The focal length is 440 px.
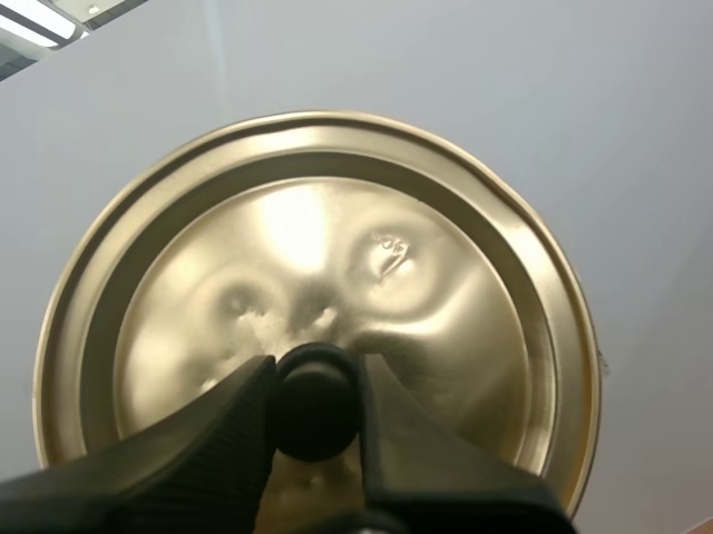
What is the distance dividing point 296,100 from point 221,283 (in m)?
0.301

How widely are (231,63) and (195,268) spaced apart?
31.8 cm

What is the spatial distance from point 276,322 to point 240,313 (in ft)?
0.040

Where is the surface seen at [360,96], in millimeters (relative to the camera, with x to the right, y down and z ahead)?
(-1, -152, 398)

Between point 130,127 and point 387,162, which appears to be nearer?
point 387,162

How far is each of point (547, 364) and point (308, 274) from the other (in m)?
0.082

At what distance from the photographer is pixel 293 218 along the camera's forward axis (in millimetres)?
143

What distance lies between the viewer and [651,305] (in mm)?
452

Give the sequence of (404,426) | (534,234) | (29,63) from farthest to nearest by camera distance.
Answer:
(29,63)
(534,234)
(404,426)

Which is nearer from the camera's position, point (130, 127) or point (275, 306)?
point (275, 306)

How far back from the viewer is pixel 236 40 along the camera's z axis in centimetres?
39.1

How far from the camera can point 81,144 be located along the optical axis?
0.403 metres

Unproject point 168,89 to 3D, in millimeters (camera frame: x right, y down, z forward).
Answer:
(-178, -158, 397)

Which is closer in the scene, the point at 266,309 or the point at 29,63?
the point at 266,309

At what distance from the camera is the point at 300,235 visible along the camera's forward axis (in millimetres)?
142

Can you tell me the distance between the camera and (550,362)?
137 millimetres

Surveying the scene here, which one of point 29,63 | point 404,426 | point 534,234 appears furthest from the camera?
point 29,63

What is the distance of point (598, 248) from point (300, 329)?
1.258 feet

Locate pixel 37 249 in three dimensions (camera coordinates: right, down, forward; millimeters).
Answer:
(-313, -11, 415)

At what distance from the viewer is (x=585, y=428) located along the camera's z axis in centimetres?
13.1

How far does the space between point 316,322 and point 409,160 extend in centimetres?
5.9

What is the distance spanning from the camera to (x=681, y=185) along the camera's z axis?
0.422 meters

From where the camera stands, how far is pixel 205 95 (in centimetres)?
39.8
